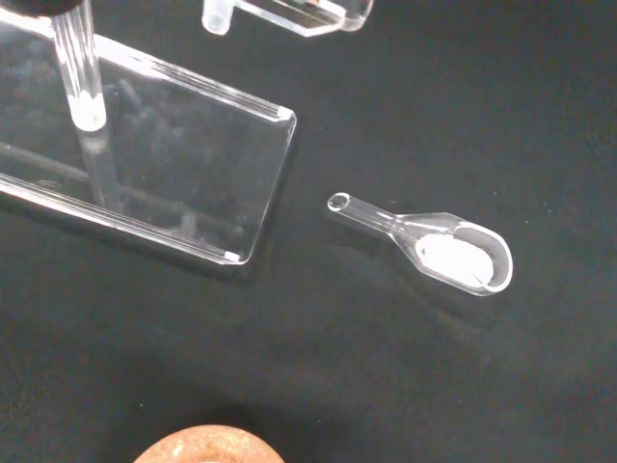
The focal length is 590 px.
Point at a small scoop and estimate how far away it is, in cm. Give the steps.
Location: (453, 250)
Edges: (331, 197), (511, 275)
Size in the image = sqrt((511 - 331)^2 + (275 - 197)^2) = 196 px
Actual size: about 10.6 cm
Depth = focal length * actual size / size in the image = 590 * 10.6 / 196 = 31.9 cm
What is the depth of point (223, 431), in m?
0.245
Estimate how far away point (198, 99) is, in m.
0.321
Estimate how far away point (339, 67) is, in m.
0.353
